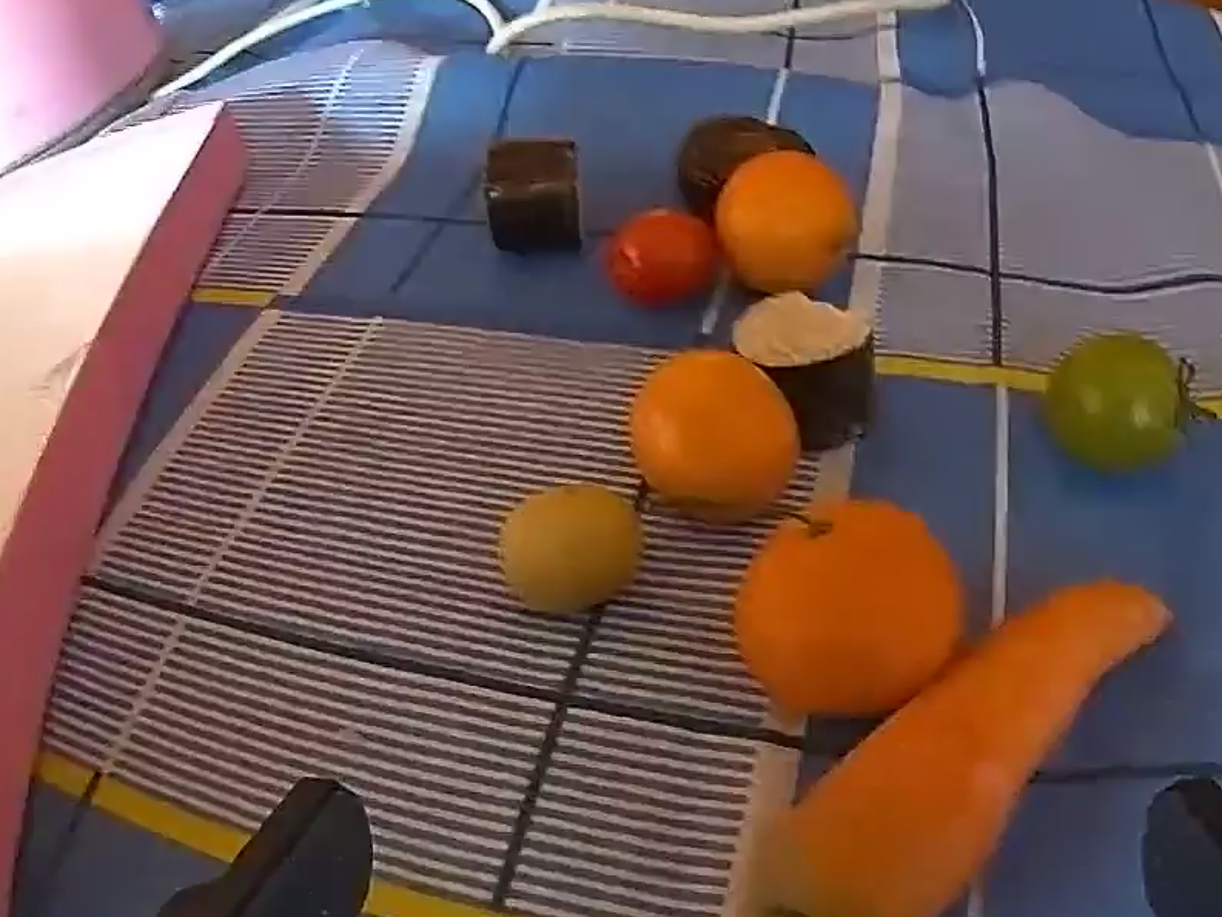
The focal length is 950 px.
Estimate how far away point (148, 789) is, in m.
0.15
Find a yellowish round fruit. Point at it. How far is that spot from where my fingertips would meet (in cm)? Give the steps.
Where the fingertips would meet: pixel (762, 764), depth ≈ 12.9 cm
Yellowish round fruit: pixel (569, 546), depth ≈ 17.6 cm
Forward = object depth - fingertip depth = 17.6 - 12.9 = 4.7 cm
Right of the fingertips ≈ -3.6 cm
Down from the fingertips ≈ -2.8 cm
Straight-line distance = sqrt(forward^2 + right^2 + down^2) = sqrt(4.7^2 + (-3.6)^2 + (-2.8)^2) = 6.5 cm
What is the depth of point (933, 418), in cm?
22.2
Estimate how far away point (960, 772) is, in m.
0.14
